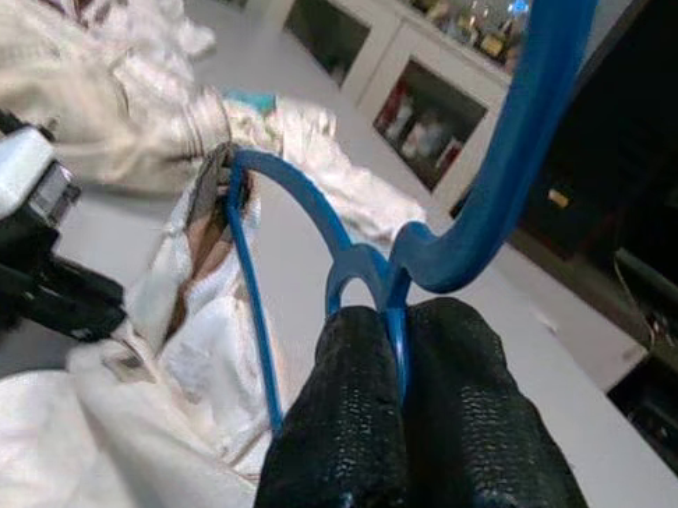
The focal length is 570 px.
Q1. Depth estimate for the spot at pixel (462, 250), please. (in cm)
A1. About 6.8 cm from the camera.

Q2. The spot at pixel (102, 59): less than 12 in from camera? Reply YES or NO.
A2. NO

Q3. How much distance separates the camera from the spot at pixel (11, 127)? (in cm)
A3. The depth is 30.3 cm.

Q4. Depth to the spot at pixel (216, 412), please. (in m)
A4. Maybe 0.260 m.

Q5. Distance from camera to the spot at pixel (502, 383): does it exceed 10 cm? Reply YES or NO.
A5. NO

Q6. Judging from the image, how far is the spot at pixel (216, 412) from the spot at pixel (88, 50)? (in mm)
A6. 456 mm or so.

